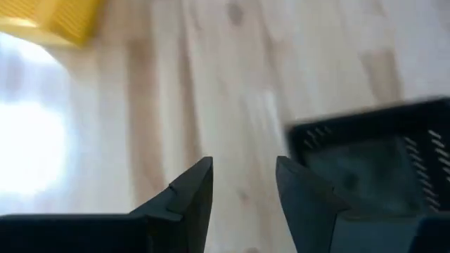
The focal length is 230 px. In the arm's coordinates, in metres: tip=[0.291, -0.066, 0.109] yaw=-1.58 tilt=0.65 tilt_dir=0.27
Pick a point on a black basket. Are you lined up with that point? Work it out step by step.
Black basket: at (410, 126)
Going straight down, the gripper lands at: (263, 181)
Gap right in the image ≈ 0.140 m
Gap up in the image ≈ 0.046 m
Image right, in the arm's axes = (cos(yaw), sin(yaw)) = (cos(-1.58), sin(-1.58)) = (-0.009, -1.000)
Image up, in the arm's axes = (-sin(yaw), cos(yaw)) = (1.000, -0.009)
Move = gap right · image right + gap up · image up = 0.140 · (-0.009, -1.000) + 0.046 · (1.000, -0.009) = (0.045, -0.140) m
Target = tip + move = (0.291, -0.066) + (0.045, -0.140) = (0.336, -0.206) m
Distance to move = √(0.045² + (-0.140)²) = 0.147 m
Lined up (within 0.02 m)? 0.147 ≥ 0.02, so no
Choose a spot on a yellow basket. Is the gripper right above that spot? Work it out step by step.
Yellow basket: at (50, 22)
Going straight down, the gripper lands at: (263, 181)
Gap right in the image ≈ -0.239 m
Gap up in the image ≈ 0.187 m
Image right, in the arm's axes = (cos(yaw), sin(yaw)) = (cos(-1.58), sin(-1.58)) = (-0.009, -1.000)
Image up, in the arm's axes = (-sin(yaw), cos(yaw)) = (1.000, -0.009)
Move = gap right · image right + gap up · image up = -0.239 · (-0.009, -1.000) + 0.187 · (1.000, -0.009) = (0.189, 0.237) m
Target = tip + move = (0.291, -0.066) + (0.189, 0.237) = (0.480, 0.171) m
Distance to move = √(0.189² + 0.237²) = 0.303 m
Lined up (within 0.02 m)? 0.303 ≥ 0.02, so no
